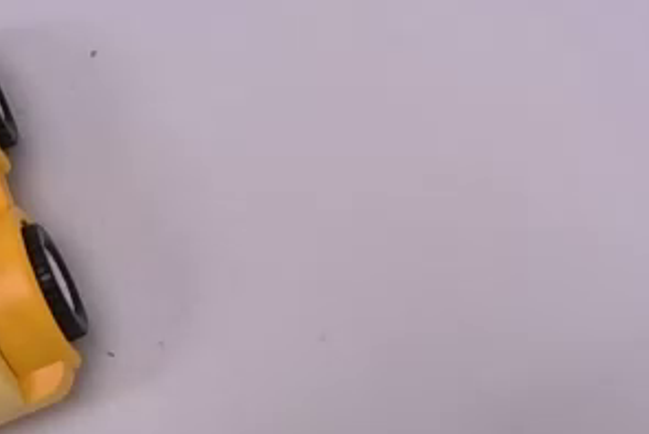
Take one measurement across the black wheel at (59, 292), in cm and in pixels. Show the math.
True size ≈ 2.5 cm
Opposite edges: (28, 224), (80, 336)
Size in pixels = √((80 - 28)² + (336 - 224)²) = 123 px
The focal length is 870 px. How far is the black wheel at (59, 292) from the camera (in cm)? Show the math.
Depth = focal length × true size / size in pixels = 870 × 2.5 / 123 = 17.7 cm
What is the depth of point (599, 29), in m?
0.22
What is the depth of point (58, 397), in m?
0.17
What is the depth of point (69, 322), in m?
0.17
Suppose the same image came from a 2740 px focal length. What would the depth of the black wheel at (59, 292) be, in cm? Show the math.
Depth = focal length × true size / size in pixels = 2740 × 2.5 / 123 = 55.7 cm
